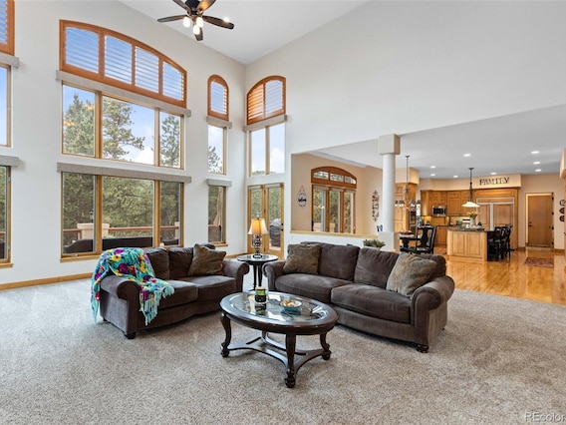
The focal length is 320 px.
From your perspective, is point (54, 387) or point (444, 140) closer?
point (54, 387)

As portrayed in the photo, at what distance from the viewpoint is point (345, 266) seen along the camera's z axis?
4.40 metres

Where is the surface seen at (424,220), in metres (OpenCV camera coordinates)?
(5.63, 0.34, 12.84)

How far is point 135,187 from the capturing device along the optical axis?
712cm

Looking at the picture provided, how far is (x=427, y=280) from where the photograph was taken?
3477 millimetres

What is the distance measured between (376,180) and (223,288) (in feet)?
29.5

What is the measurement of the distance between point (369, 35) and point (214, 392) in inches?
290

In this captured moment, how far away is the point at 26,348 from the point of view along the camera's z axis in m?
2.97

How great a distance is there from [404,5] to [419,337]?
6387 millimetres

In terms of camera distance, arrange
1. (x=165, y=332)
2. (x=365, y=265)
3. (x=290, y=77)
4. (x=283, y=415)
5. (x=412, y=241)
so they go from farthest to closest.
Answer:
(x=412, y=241) > (x=290, y=77) > (x=365, y=265) > (x=165, y=332) > (x=283, y=415)

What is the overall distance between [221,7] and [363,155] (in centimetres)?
497

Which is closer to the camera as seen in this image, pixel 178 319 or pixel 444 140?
pixel 178 319

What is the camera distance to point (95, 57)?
639cm

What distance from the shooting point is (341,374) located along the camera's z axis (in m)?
2.63

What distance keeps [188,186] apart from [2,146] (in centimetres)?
375

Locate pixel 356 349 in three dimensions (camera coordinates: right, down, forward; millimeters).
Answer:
(711, 1340, 3125)

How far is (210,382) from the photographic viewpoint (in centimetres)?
245

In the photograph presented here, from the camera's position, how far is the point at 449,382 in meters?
2.57

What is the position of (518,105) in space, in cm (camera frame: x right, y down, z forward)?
(376, -172, 523)

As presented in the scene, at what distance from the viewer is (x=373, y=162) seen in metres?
9.92

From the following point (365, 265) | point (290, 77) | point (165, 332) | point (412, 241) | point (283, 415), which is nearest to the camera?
point (283, 415)

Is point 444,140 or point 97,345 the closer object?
point 97,345

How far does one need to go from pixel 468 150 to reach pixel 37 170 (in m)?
9.31
